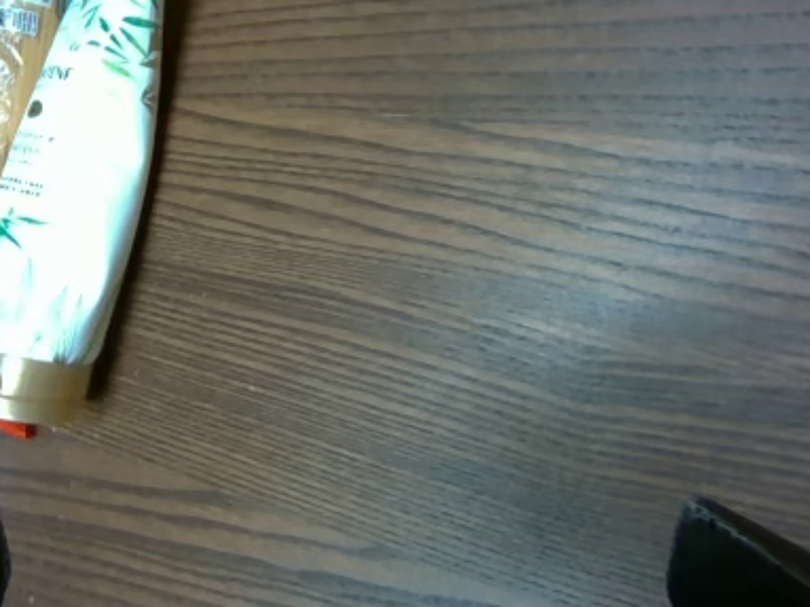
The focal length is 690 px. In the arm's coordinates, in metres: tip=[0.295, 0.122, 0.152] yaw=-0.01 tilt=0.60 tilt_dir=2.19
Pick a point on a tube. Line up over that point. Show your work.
Tube: pixel (75, 176)
Where the gripper would land: (505, 402)
Offset right in the picture ≈ -0.171 m
Offset up in the picture ≈ 0.087 m
Picture right, in the arm's axes = (cos(yaw), sin(yaw)) = (cos(-0.01), sin(-0.01)) = (1.000, -0.010)
Picture up, in the arm's axes = (-sin(yaw), cos(yaw)) = (0.010, 1.000)
Move = offset right * picture right + offset up * picture up = -0.171 * (1.000, -0.010) + 0.087 * (0.010, 1.000) = (-0.170, 0.089) m
New position = tip + move = (0.295, 0.122) + (-0.170, 0.089) = (0.125, 0.211) m
Length of the move = sqrt((-0.170)^2 + 0.089^2) = 0.192 m
Already lined up (within 0.02 m)? 0.192 >= 0.02, so no
